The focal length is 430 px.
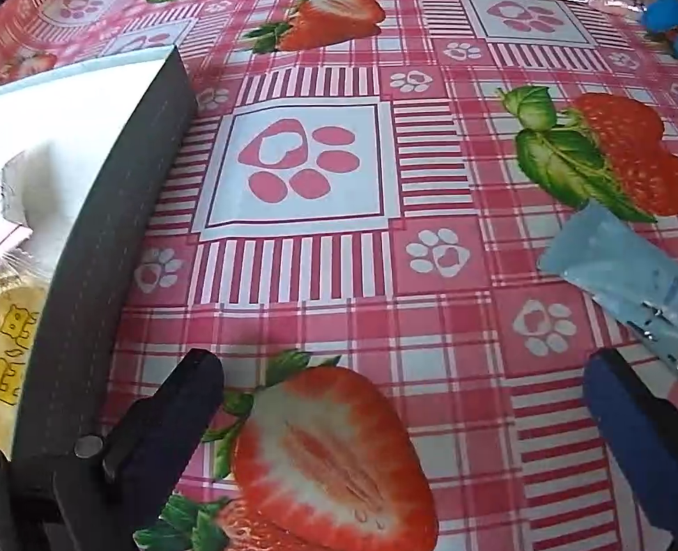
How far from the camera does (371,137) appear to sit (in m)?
0.162

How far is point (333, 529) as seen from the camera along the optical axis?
0.096 meters

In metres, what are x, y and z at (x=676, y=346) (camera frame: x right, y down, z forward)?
(0.095, 0.023, 0.094)

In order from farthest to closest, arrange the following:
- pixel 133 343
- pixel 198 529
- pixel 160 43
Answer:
pixel 160 43 > pixel 133 343 > pixel 198 529

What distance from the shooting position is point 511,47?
18.9 centimetres

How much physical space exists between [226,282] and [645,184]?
160mm

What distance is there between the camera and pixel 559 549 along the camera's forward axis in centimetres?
8.3

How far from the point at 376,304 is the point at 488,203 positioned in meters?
0.054

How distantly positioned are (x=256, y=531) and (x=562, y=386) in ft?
0.302

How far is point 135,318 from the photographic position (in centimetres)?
13.4

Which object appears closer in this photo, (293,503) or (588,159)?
(293,503)

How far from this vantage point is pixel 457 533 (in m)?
0.091

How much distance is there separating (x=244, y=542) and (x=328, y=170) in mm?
126

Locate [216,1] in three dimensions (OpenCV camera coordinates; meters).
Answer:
(-0.098, -0.195, 0.259)

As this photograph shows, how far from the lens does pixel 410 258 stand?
0.433 feet

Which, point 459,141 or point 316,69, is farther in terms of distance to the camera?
point 316,69

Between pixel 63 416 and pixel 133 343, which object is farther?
pixel 133 343

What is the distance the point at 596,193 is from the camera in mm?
134

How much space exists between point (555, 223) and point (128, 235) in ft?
0.485

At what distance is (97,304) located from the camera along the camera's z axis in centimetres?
12.1

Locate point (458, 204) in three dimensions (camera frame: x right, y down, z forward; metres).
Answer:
(0.041, -0.024, 0.140)

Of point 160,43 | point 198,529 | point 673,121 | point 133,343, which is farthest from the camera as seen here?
point 160,43
